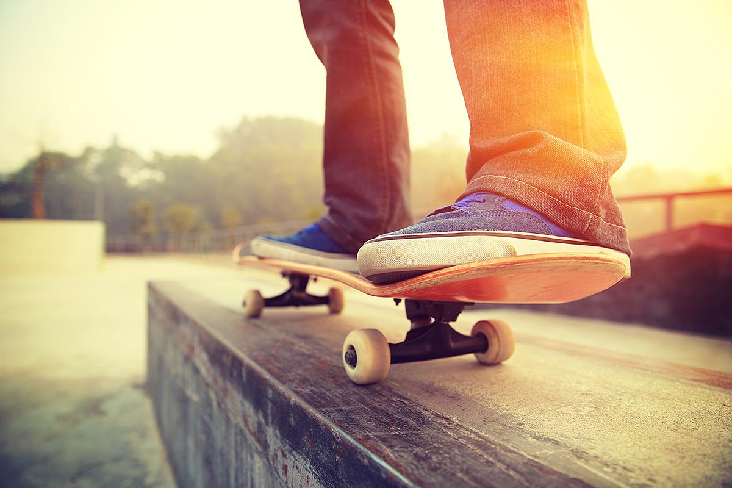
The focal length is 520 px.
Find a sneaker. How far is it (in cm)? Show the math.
Pixel: (470, 240)
Edges: (358, 253), (623, 253)
Apparent size = 623 - 358 = 265 px
Actual size ≈ 30.6 cm
Depth = focal length * actual size / apparent size = 520 * 30.6 / 265 = 60.0 cm
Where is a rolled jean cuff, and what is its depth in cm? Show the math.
Pixel: (554, 210)
Edges: (476, 176), (629, 245)
Apparent size = sqrt((629 - 476)^2 + (245 - 176)^2) = 168 px
Actual size ≈ 19.8 cm
Depth = focal length * actual size / apparent size = 520 * 19.8 / 168 = 61.3 cm
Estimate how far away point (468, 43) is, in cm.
66.2
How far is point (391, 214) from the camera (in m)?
0.893
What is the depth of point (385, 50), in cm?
89.0
